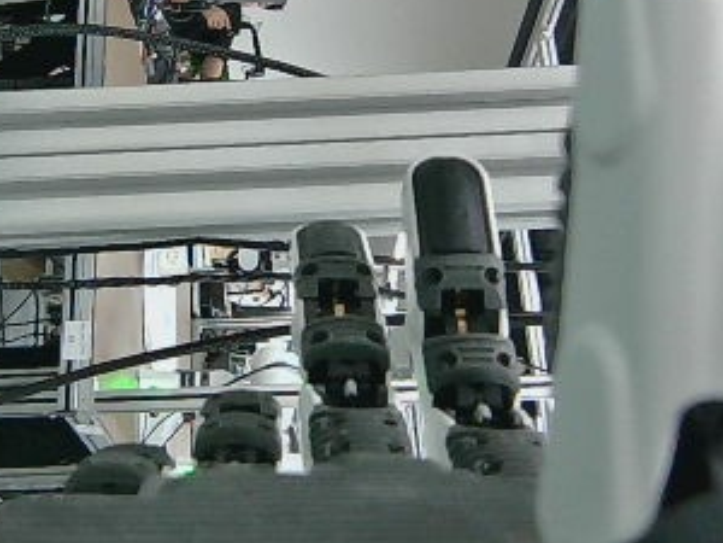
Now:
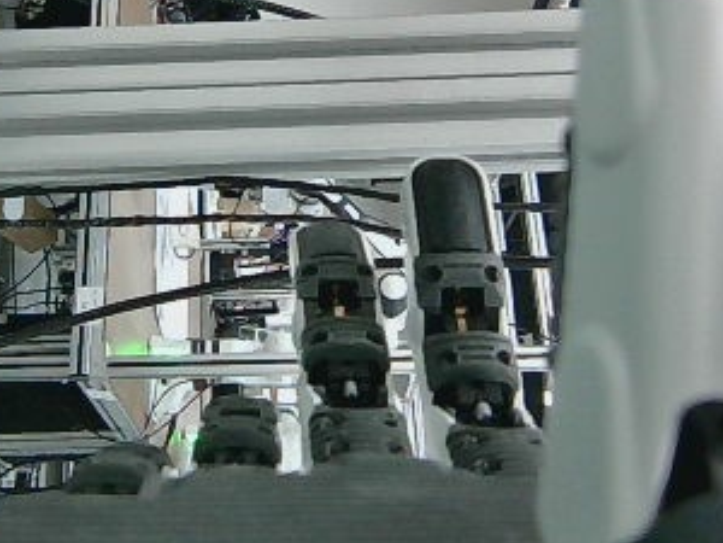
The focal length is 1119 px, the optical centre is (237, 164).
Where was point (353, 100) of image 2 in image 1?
[336, 160]
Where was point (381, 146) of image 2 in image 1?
[373, 205]
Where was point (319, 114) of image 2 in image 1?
[303, 175]
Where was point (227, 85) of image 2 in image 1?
[211, 146]
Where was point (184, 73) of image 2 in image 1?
[167, 135]
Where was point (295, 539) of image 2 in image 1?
on the gripper
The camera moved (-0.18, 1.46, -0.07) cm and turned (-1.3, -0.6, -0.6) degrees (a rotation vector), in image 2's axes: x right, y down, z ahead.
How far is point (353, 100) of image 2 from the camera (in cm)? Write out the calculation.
In image 1: (336, 160)
Lens distortion: small
Corrected for the turn = (336, 160) rotated by (1.3, 0.6, 0.6) degrees = (348, 136)
Disparity in y = 136 - 100 = 36 px
Pixels from centre = 136 - 164 = -28 px
Depth = (focal length * move down - pixels from centre * move ahead) / disparity = (1119 * 1.46 - (-28) * (-0.07)) / 36 = (1633.74 - 1.96) / 36 = 1631.78 / 36 = 45.3 cm
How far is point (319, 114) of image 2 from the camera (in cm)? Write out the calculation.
In image 1: (303, 175)
Lens distortion: small
Corrected for the turn = (303, 175) rotated by (1.3, 0.6, 0.6) degrees = (315, 150)
Disparity in y = 150 - 114 = 36 px
Pixels from centre = 150 - 164 = -14 px
Depth = (focal length * move down - pixels from centre * move ahead) / disparity = (1119 * 1.46 - (-14) * (-0.07)) / 36 = (1633.74 - 0.98) / 36 = 1632.76 / 36 = 45.4 cm
